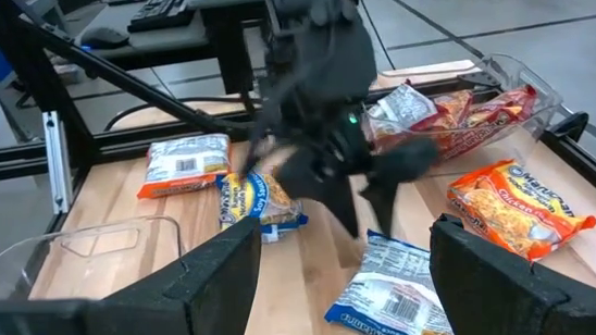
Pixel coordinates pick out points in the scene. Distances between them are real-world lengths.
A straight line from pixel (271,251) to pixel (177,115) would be 0.295 metres long.
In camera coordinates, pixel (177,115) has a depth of 0.590 metres.
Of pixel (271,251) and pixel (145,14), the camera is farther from pixel (145,14).
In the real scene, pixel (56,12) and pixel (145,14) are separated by 3.101 metres, point to point.
